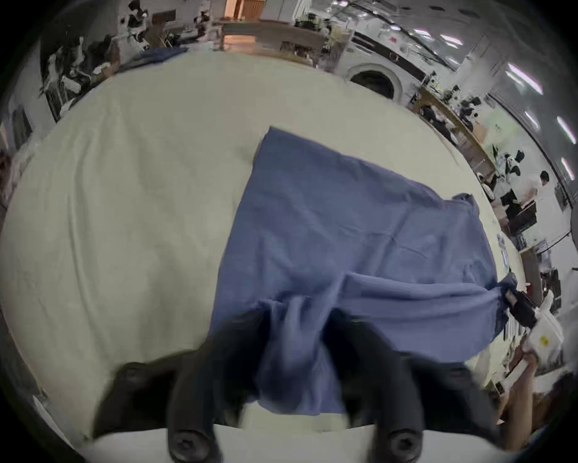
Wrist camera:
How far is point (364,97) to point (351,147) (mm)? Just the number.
424
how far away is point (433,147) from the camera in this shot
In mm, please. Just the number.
460
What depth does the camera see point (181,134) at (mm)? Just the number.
190
